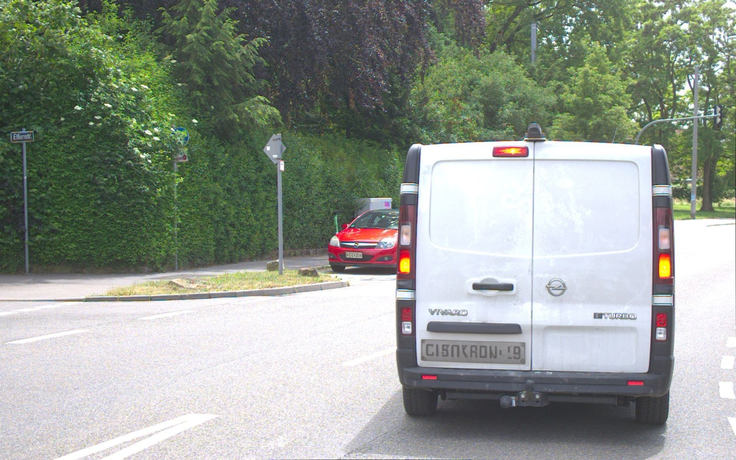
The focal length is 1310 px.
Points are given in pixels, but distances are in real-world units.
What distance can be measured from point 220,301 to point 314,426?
1247cm

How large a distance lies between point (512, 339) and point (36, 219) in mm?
19181

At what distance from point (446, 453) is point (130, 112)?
19642 millimetres

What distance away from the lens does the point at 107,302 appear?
21.0 metres

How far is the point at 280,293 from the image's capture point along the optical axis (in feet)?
75.0

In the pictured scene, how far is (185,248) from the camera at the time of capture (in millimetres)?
27886

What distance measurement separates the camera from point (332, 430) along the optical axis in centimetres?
880

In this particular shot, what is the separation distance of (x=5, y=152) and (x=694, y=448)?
64.6ft

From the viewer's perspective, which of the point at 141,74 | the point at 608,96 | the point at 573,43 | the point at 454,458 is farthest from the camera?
the point at 573,43

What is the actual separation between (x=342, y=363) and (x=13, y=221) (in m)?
15.2

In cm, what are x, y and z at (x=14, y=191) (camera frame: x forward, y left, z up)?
(2574, 687, 66)

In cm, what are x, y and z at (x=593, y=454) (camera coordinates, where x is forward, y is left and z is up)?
(818, -142, -142)

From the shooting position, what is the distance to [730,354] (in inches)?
539

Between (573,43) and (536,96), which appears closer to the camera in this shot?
(536,96)

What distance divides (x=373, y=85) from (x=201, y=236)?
8241 millimetres

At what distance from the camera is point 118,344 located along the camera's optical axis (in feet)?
48.9

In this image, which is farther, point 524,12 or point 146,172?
point 524,12

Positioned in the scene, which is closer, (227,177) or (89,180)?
(89,180)

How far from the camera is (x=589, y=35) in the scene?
5817 centimetres

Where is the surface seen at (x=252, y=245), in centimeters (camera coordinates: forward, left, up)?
(3087, 265, -46)

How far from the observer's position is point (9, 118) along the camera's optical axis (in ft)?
84.9

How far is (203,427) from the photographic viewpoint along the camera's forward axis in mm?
8882

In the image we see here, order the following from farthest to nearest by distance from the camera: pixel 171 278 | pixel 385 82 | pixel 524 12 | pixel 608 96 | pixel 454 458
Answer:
pixel 524 12 > pixel 608 96 > pixel 385 82 > pixel 171 278 > pixel 454 458
